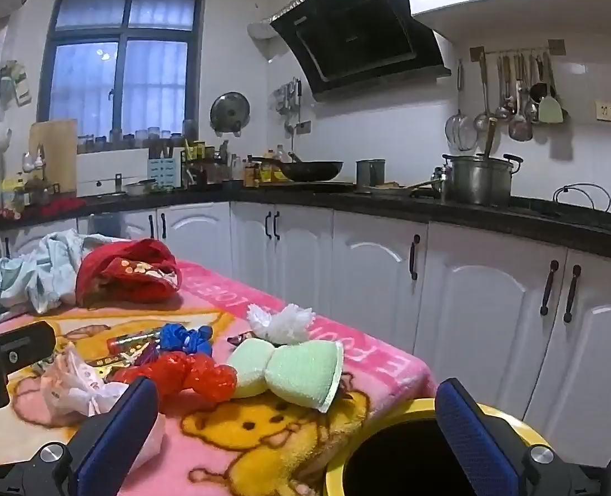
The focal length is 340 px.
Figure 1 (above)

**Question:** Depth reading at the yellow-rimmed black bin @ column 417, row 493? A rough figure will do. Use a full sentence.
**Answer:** The yellow-rimmed black bin @ column 417, row 493 appears at a camera distance of 39 centimetres.

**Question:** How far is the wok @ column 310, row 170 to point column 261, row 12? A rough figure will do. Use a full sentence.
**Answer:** The distance from the wok @ column 310, row 170 to point column 261, row 12 is 180 centimetres.

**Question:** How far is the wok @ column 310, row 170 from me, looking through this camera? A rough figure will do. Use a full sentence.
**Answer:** Along the camera's viewing axis, the wok @ column 310, row 170 is 159 centimetres out.

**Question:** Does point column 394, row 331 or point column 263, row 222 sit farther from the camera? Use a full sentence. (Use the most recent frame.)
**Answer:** Of point column 394, row 331 and point column 263, row 222, the camera is farther from point column 263, row 222.

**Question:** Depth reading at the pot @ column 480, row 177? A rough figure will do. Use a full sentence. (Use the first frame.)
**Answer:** The estimated depth of the pot @ column 480, row 177 from the camera is 103 centimetres.

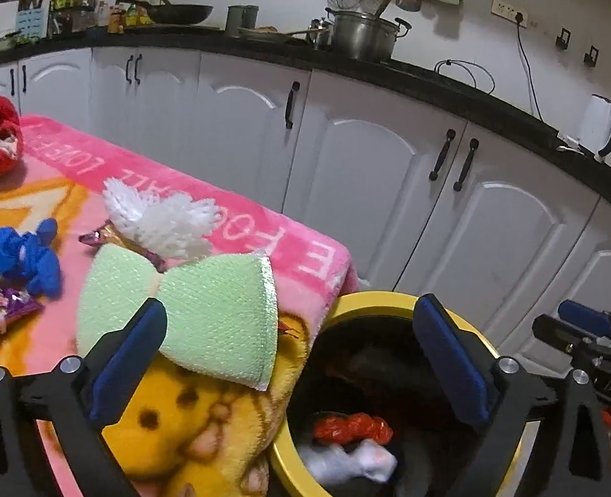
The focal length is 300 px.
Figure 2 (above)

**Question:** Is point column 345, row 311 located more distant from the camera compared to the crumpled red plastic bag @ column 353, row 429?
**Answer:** nope

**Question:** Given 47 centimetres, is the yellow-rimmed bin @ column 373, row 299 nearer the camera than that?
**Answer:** yep

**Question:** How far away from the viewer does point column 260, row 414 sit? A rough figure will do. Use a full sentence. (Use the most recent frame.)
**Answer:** The camera sees point column 260, row 414 at a depth of 16 centimetres.

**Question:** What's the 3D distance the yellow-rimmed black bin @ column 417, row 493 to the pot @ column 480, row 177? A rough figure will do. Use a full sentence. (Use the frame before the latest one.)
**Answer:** The estimated distance from the pot @ column 480, row 177 to the yellow-rimmed black bin @ column 417, row 493 is 97 centimetres.

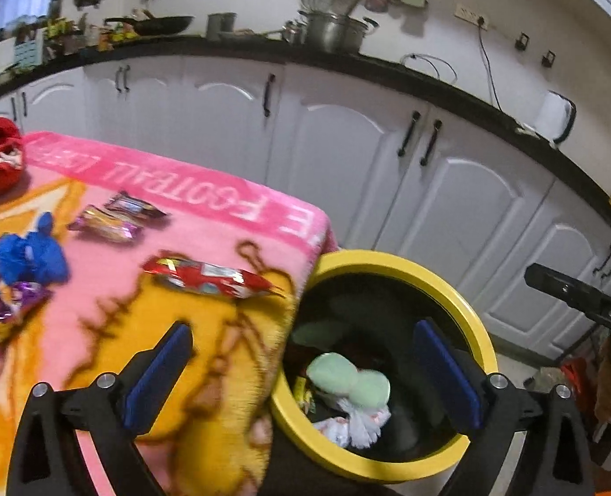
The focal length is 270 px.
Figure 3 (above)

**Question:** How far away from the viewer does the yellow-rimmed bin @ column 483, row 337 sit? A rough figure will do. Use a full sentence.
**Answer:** The yellow-rimmed bin @ column 483, row 337 has a depth from the camera of 27 centimetres.

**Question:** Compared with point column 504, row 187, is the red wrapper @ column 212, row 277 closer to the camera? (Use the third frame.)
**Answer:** yep

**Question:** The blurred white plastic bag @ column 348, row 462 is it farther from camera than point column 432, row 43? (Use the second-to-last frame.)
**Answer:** nope

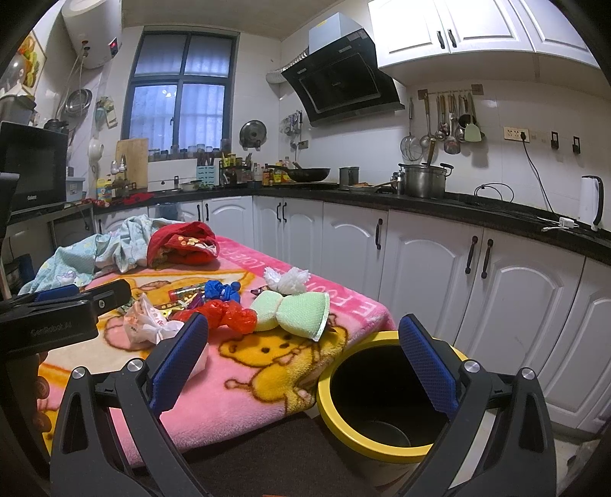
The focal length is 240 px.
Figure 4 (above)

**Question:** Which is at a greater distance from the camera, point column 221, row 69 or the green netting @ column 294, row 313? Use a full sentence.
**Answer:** Given point column 221, row 69 and the green netting @ column 294, row 313, the farther one from the lens is point column 221, row 69.

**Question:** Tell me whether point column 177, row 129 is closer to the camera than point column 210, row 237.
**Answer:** nope

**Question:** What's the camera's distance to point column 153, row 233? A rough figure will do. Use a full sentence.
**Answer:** Point column 153, row 233 lies at roughly 62 centimetres from the camera.

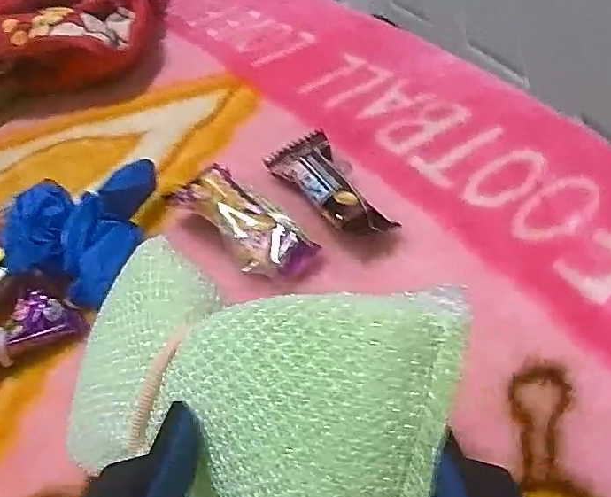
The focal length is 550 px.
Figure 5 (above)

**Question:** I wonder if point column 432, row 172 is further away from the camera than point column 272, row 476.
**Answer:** yep

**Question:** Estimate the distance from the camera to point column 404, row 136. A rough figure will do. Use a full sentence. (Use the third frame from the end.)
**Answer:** The camera is separated from point column 404, row 136 by 61 centimetres.

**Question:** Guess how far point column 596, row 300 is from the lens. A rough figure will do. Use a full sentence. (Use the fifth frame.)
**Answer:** The camera sees point column 596, row 300 at a depth of 17 centimetres.

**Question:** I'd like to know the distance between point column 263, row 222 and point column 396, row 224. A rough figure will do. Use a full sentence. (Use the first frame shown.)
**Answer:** The distance from point column 263, row 222 to point column 396, row 224 is 78 centimetres.

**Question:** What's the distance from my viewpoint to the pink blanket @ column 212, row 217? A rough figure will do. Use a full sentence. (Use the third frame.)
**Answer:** The depth of the pink blanket @ column 212, row 217 is 26 centimetres.

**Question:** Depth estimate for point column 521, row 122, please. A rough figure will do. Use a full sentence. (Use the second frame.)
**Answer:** As far as I can tell, point column 521, row 122 is 47 centimetres from the camera.

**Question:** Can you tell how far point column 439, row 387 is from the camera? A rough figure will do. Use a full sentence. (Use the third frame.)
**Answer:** The distance from the camera to point column 439, row 387 comes out to 8 centimetres.

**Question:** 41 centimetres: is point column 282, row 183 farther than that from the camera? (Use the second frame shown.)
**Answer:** yep

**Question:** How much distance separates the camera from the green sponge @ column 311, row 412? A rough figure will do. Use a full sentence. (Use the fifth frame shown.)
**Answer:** Seen from the camera, the green sponge @ column 311, row 412 lies at a depth of 11 centimetres.

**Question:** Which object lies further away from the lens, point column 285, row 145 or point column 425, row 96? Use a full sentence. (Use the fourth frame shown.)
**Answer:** Comparing how far point column 285, row 145 and point column 425, row 96 are from the camera, the farther is point column 285, row 145.

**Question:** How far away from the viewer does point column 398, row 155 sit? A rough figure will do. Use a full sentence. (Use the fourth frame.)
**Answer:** The z-distance from the camera to point column 398, row 155 is 132 centimetres.

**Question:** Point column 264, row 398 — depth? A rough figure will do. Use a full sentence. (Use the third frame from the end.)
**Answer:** Relative to the camera, point column 264, row 398 sits at a depth of 16 centimetres.

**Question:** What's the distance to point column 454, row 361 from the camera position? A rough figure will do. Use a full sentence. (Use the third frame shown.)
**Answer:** From the lens, point column 454, row 361 is about 8 centimetres away.

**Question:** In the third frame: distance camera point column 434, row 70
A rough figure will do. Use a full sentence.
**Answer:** The depth of point column 434, row 70 is 79 centimetres.

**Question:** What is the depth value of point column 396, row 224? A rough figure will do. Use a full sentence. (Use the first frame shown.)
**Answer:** The picture puts point column 396, row 224 at a depth of 98 centimetres.

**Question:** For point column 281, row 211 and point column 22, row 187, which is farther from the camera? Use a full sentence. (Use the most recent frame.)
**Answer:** From the camera's viewpoint, the farther of point column 281, row 211 and point column 22, row 187 is point column 22, row 187.

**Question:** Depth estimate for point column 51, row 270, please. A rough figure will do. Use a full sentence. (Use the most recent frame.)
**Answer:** Point column 51, row 270 is at a depth of 23 centimetres.

